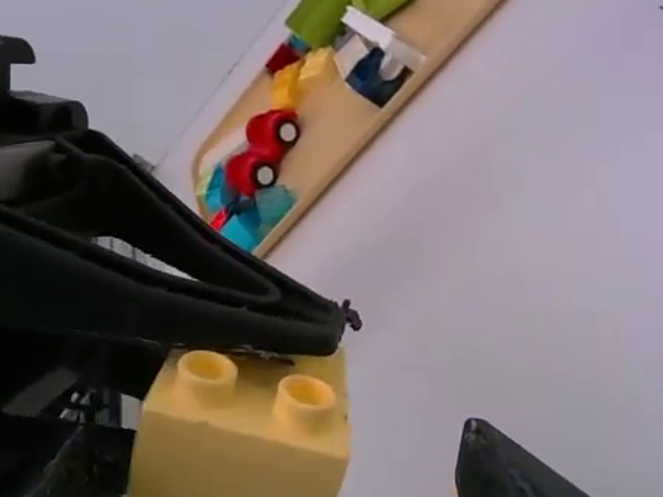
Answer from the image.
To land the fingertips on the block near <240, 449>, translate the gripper 6mm to the left, 9mm up and 7mm back.
